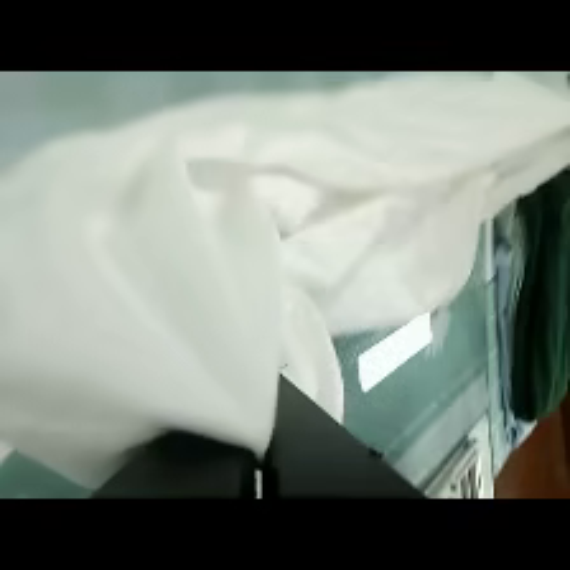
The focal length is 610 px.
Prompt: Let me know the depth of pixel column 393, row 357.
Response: Around 604 mm

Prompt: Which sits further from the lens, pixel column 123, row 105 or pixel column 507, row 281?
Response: Pixel column 507, row 281

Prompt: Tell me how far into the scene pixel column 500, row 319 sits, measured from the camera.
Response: Around 861 mm

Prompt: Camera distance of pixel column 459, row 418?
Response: Around 753 mm

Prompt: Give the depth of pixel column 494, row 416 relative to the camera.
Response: Around 863 mm

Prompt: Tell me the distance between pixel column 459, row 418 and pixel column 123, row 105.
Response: Around 598 mm

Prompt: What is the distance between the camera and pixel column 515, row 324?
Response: Around 884 mm

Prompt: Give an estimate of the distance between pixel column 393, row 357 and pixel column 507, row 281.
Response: Around 332 mm

